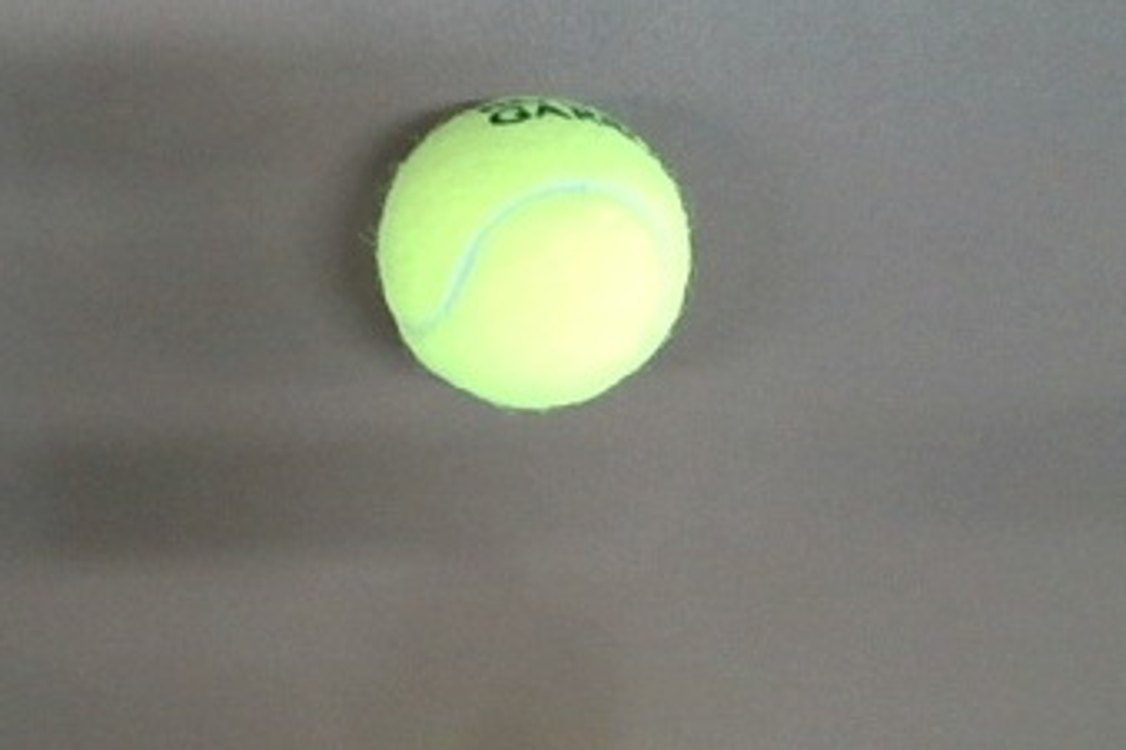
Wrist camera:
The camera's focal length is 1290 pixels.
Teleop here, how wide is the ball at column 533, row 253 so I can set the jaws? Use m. Roughly 0.065 metres
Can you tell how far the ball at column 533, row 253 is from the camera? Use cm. Roughly 25.5 centimetres
